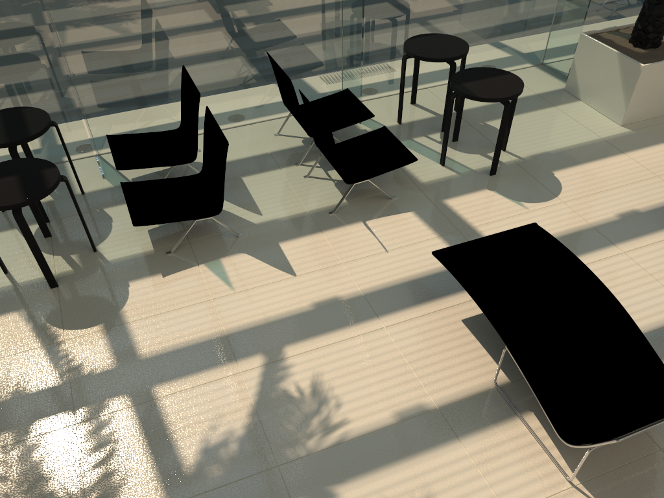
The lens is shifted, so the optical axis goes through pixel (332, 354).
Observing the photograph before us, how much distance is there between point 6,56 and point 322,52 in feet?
10.2

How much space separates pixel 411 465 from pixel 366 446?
310mm

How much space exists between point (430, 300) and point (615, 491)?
1893mm

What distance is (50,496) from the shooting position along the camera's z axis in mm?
3401

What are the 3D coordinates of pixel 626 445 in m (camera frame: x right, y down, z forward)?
(1.86, 0.58, 3.58)

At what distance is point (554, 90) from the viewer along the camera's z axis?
6897mm

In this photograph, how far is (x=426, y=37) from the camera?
238 inches

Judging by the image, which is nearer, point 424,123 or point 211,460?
point 211,460

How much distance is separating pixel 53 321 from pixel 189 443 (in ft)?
5.49

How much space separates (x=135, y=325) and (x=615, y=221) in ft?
14.0

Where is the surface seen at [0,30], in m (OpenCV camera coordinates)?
(-2.91, -2.84, 4.96)

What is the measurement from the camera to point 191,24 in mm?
5505

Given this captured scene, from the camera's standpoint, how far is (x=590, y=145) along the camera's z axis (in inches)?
237

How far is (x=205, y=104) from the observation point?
6.09m

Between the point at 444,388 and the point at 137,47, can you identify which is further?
the point at 137,47

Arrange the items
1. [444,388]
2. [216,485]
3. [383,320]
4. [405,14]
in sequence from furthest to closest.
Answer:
1. [405,14]
2. [383,320]
3. [444,388]
4. [216,485]

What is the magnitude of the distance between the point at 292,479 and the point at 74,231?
3.28 m

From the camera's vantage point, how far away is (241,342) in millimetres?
4208

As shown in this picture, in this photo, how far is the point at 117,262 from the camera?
484cm

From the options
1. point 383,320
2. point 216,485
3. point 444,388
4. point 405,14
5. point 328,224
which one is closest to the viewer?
point 216,485

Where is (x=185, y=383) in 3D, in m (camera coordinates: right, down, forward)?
(-1.03, 0.21, 3.96)

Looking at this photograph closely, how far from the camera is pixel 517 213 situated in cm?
523

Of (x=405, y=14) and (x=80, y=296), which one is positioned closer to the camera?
(x=80, y=296)
